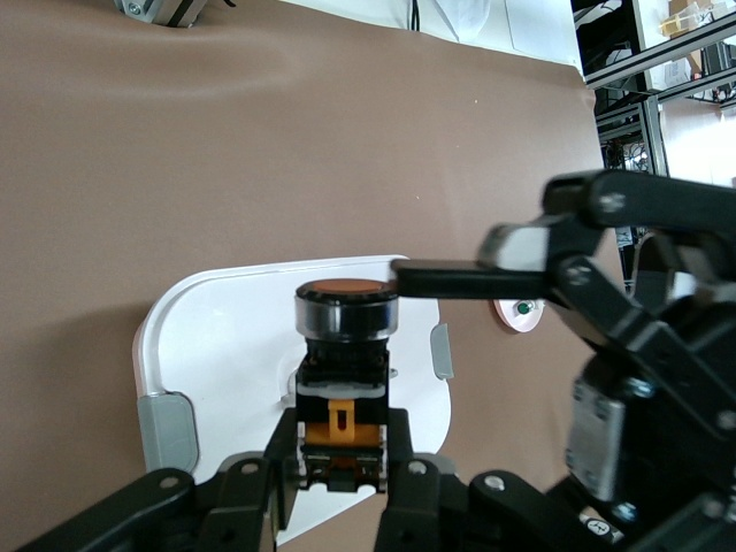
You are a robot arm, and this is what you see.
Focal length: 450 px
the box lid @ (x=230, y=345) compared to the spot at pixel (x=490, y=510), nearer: the spot at pixel (x=490, y=510)
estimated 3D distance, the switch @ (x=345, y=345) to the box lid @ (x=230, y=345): 24.2cm
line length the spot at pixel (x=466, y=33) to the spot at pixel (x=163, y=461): 90.9cm
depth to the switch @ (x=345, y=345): 13.8cm
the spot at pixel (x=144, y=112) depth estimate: 47.0cm
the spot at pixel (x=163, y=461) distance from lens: 31.1cm
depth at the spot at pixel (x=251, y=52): 55.8cm
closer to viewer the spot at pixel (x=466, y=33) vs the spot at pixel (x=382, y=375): the spot at pixel (x=382, y=375)
